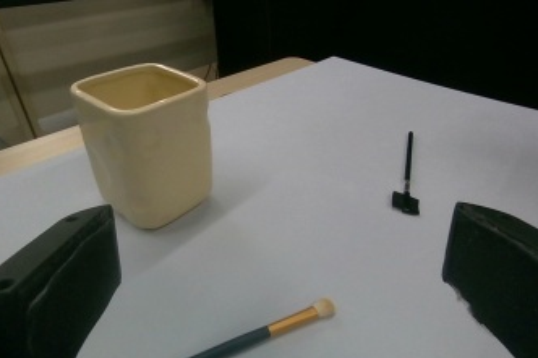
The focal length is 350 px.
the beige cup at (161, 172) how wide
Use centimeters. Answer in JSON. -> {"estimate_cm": 9.8}
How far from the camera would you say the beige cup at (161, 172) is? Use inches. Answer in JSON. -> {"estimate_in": 10.3}
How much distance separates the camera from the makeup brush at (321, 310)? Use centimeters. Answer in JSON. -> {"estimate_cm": 23.2}
